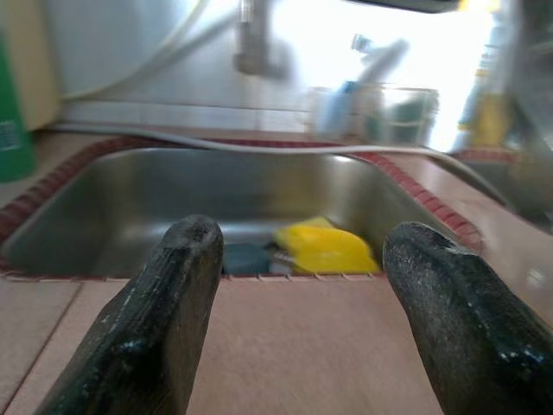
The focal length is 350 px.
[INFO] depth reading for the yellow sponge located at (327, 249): 46.7 cm
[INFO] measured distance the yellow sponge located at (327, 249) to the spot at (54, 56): 48.6 cm
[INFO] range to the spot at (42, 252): 31.6 cm
